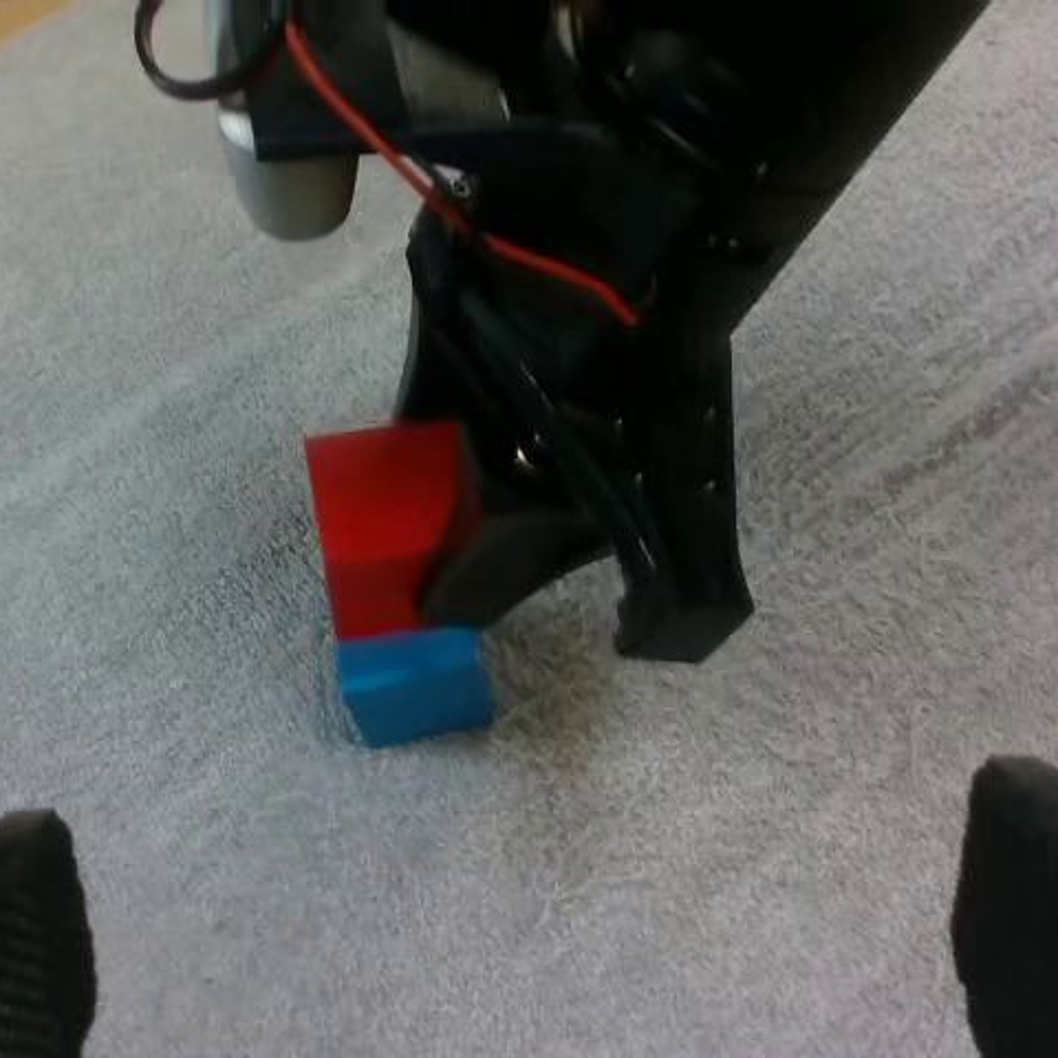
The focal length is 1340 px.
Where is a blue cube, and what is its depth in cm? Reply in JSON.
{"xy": [413, 686], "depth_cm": 35.9}
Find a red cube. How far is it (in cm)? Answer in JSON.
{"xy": [386, 519], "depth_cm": 31.0}
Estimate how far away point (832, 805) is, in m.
0.361
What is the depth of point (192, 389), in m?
0.477
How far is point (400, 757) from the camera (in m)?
0.387
